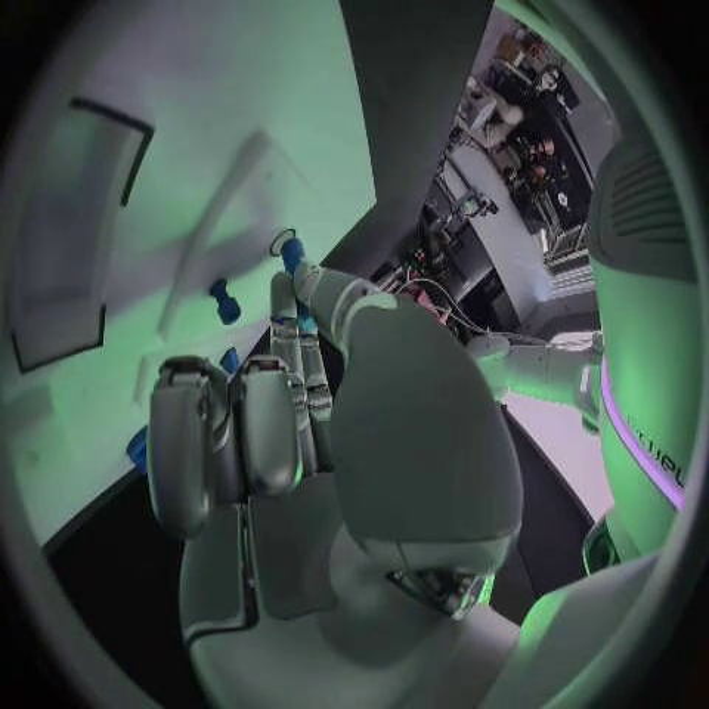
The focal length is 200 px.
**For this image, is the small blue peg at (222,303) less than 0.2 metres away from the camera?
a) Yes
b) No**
a) Yes

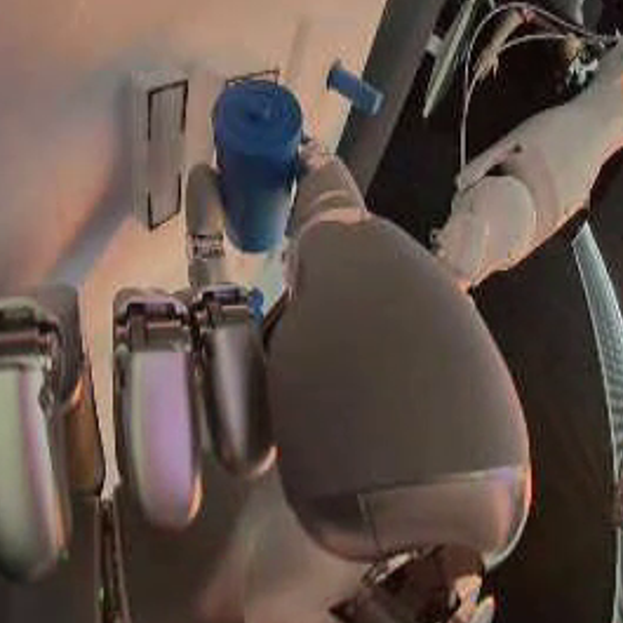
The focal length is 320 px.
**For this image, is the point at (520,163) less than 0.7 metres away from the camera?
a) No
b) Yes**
b) Yes

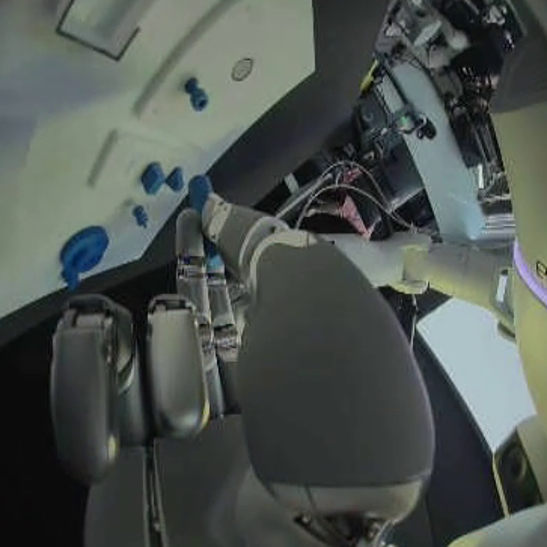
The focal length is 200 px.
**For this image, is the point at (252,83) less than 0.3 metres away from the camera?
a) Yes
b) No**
a) Yes

